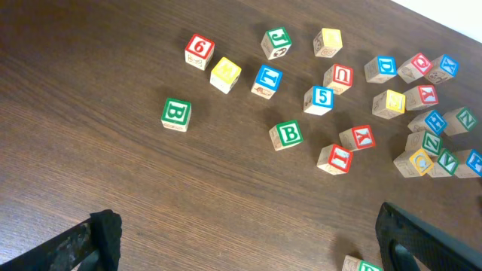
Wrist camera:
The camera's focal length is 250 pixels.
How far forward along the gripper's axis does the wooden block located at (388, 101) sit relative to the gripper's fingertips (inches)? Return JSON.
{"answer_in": 10.8}

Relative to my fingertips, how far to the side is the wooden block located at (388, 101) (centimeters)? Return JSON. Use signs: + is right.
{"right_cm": 21.7}

